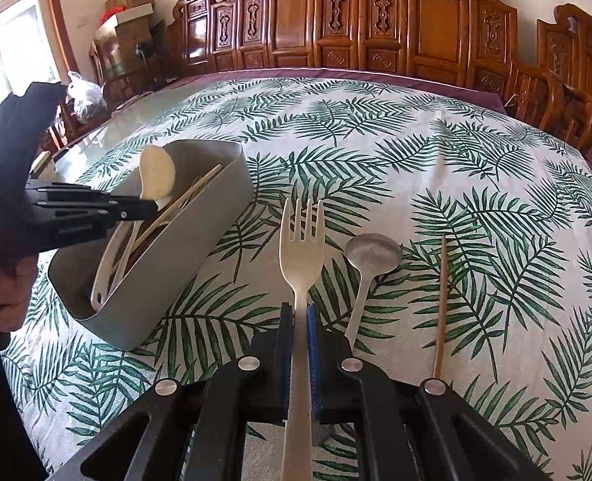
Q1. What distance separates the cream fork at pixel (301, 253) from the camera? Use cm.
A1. 14.7 centimeters

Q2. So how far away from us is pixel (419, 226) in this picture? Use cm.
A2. 21.5 centimeters

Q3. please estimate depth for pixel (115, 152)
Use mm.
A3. 441 millimeters

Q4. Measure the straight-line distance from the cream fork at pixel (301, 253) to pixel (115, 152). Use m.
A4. 0.516 meters

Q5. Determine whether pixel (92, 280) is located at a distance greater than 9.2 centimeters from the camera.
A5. yes

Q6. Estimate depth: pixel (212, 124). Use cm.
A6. 42.5 centimeters

